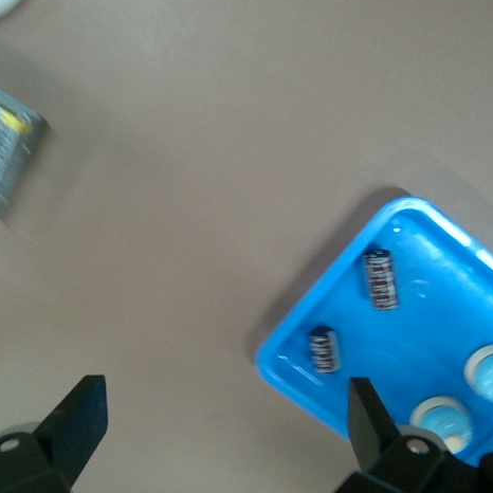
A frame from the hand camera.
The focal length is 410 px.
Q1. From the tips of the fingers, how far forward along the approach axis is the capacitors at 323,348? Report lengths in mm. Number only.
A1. 283

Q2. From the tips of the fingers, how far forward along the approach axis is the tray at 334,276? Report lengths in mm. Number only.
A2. 265

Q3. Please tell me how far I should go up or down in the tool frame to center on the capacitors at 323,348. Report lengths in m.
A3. down 0.079

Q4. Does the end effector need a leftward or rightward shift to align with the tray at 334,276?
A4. right

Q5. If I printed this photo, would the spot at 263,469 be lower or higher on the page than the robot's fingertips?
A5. lower

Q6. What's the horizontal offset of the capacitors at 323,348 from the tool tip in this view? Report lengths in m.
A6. right 0.087

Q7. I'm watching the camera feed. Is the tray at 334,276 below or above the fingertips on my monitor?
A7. above

